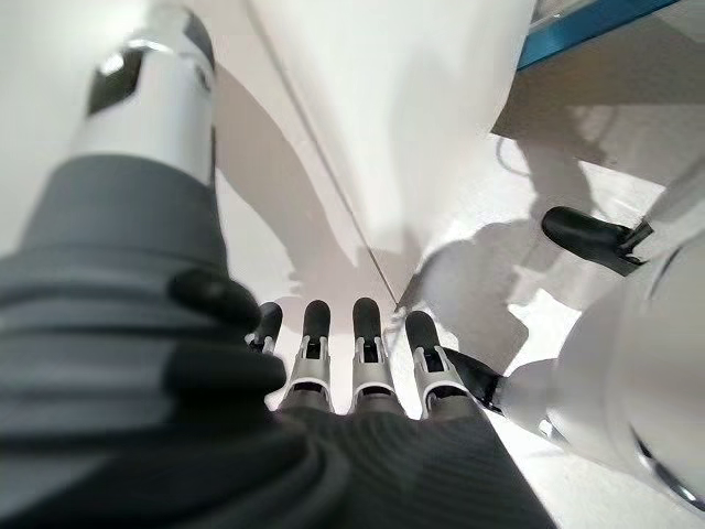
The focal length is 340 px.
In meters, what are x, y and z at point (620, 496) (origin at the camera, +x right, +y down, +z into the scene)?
(0.349, 0.302, 0.417)

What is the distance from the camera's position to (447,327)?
52.7cm

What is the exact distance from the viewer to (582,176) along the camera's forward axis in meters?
0.564

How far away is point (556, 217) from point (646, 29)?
0.412 m

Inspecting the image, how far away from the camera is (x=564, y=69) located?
0.633 metres

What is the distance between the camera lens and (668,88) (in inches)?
22.97

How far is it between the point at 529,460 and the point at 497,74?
0.482 metres

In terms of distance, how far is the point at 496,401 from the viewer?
18.70 inches

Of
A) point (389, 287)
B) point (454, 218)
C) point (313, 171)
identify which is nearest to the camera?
point (313, 171)

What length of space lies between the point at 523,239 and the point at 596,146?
203 millimetres

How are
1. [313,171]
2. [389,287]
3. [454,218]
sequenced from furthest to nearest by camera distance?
[454,218]
[389,287]
[313,171]

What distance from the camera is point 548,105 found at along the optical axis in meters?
0.616

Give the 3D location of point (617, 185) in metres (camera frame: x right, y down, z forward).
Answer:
(0.450, -0.090, 0.547)

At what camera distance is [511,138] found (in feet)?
2.003

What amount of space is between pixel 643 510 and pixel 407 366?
306mm

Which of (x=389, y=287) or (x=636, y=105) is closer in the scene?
(x=389, y=287)

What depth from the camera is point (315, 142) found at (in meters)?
0.161

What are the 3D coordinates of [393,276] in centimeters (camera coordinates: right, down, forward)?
(8.0, 3.9, 41.7)

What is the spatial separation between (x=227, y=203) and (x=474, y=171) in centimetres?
57.0

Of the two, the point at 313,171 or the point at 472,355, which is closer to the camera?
the point at 313,171

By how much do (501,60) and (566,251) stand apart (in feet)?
0.994

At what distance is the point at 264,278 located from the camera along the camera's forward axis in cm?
17.4
